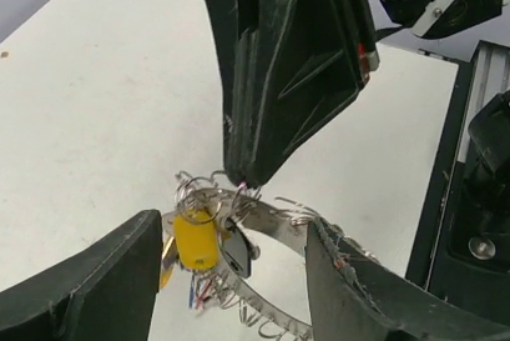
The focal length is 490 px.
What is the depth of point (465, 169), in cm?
63.7
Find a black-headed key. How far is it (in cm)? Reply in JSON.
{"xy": [236, 254], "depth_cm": 21.9}
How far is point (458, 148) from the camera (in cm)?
66.2
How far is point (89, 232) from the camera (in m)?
0.582
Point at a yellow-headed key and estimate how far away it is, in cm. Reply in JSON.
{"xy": [193, 240], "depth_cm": 20.8}
